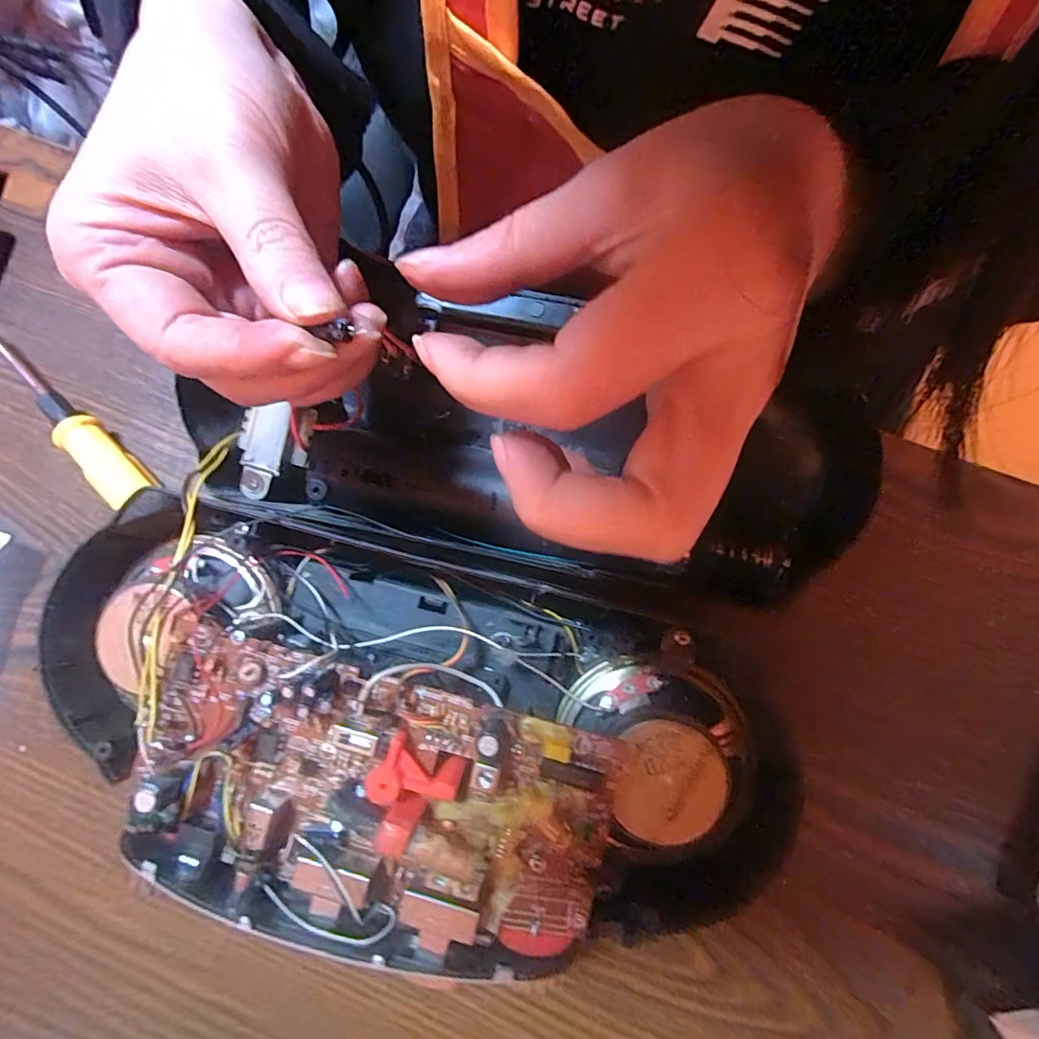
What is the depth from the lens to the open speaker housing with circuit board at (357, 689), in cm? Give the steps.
Edge pixels: (38, 626), (767, 868)
Physical size parallel to the image plane ≈ 28.2 cm
Size in pixels = sqrt((767 - 38)^2 + (868 - 626)^2) = 768 px
Focal length ≈ 510 px
Depth = focal length * physical size / size in pixels = 510 * 28.2 / 768 = 18.7 cm
